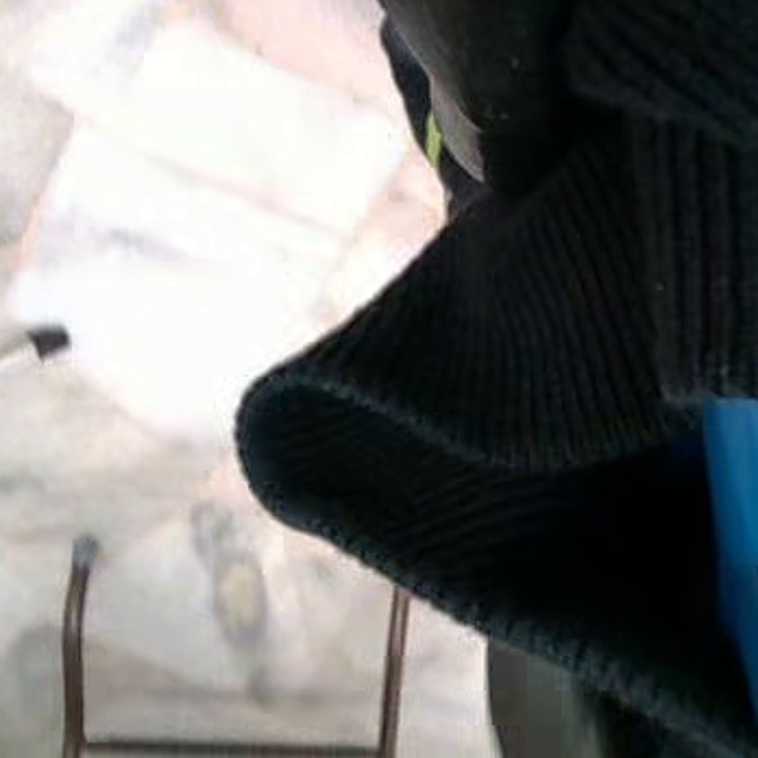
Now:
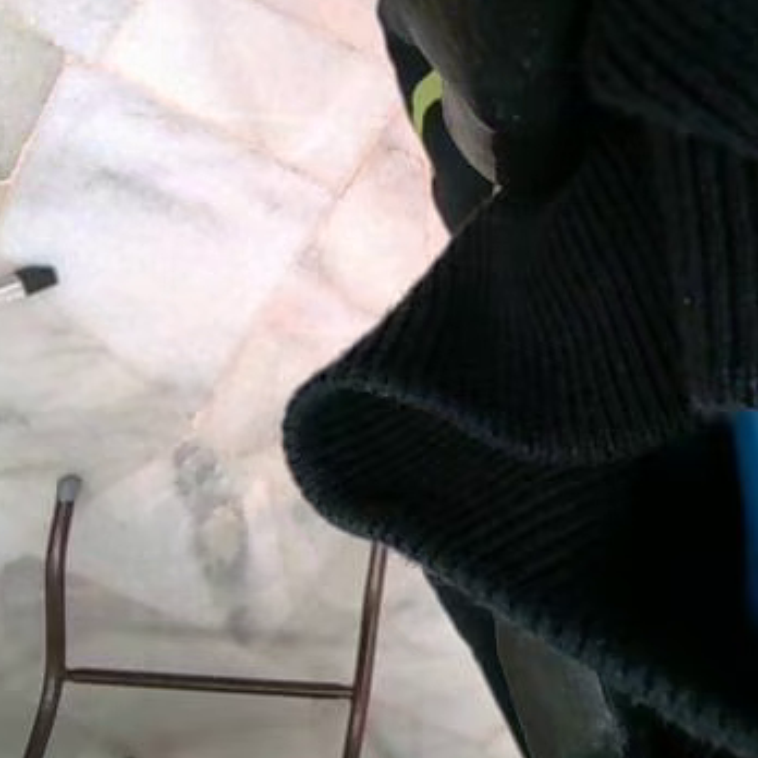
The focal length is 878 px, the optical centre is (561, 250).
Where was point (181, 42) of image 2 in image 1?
[189, 101]
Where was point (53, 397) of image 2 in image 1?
[67, 459]
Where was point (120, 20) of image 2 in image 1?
[128, 82]
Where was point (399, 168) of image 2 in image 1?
[410, 217]
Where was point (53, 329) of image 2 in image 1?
[67, 392]
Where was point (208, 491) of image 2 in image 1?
[225, 549]
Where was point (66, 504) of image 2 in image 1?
[82, 567]
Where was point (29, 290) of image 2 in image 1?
[42, 353]
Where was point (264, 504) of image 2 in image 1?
[281, 560]
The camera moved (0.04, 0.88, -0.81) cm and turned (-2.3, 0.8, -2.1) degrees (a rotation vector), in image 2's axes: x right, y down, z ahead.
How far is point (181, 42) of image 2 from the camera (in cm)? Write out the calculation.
Match in image 1: (189, 101)
Lens distortion: small
Without the rotation = (189, 101) rotated by (2.3, -0.8, 2.1) degrees = (178, 49)
Shift in y = 49 - 42 = 7 px, too small to triangulate
Depth: about 82.0 cm
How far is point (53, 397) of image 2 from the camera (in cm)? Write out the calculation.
Match in image 1: (67, 459)
Lens distortion: small
Without the rotation = (67, 459) rotated by (2.3, -0.8, 2.1) degrees = (48, 405)
Shift in y = 405 - 397 = 8 px, too small to triangulate
Depth: about 101.4 cm
